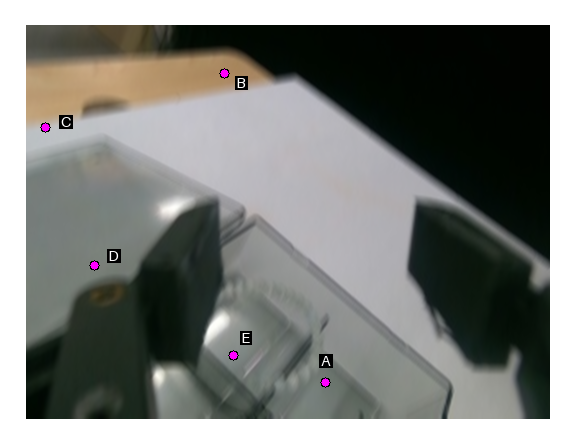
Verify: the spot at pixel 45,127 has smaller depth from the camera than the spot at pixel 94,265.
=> no
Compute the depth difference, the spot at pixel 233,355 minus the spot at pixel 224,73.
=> roughly -10.2 inches
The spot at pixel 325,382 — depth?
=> roughly 7.5 inches
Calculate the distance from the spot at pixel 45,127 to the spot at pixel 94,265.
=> roughly 4.6 inches
